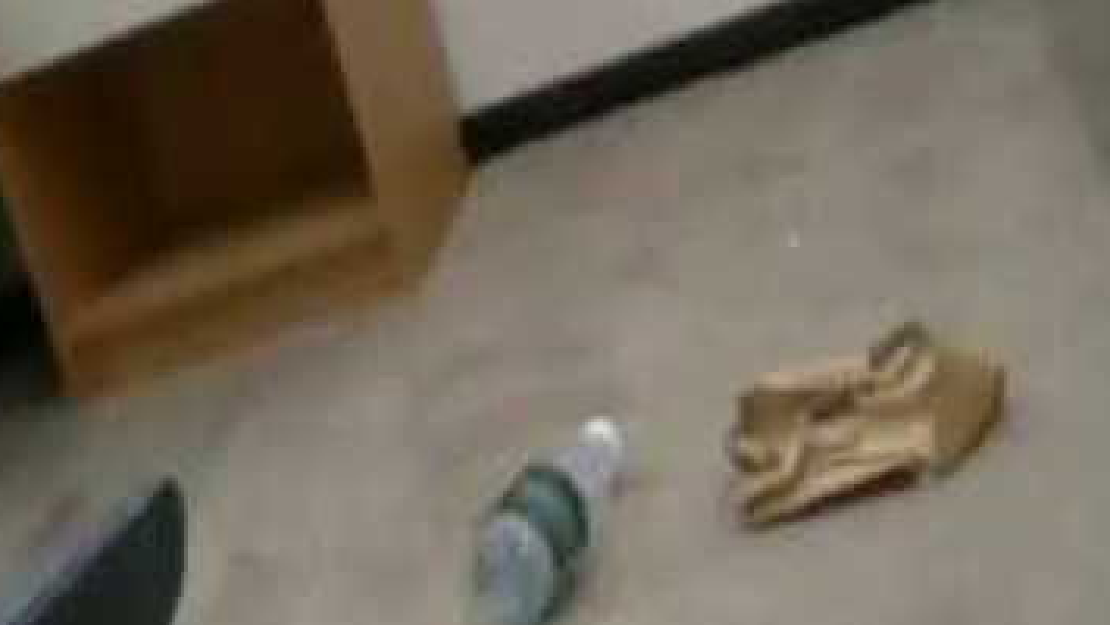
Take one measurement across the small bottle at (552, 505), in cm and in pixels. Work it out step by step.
Physical size ≈ 15.4 cm
Endpoints: (494, 622), (595, 421)
Size in the image = √((595 − 494)² + (622 − 421)²) = 225 px
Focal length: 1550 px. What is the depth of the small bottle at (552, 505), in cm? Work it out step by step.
Distance from the camera = focal length × physical size / size in the image = 1550 × 15.4 / 225 = 106.1 cm
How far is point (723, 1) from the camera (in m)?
1.82
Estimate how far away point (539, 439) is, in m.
1.22
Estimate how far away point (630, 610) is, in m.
0.97
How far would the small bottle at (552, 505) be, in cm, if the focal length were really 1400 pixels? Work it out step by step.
Distance from the camera = focal length × physical size / size in the image = 1400 × 15.4 / 225 = 95.8 cm
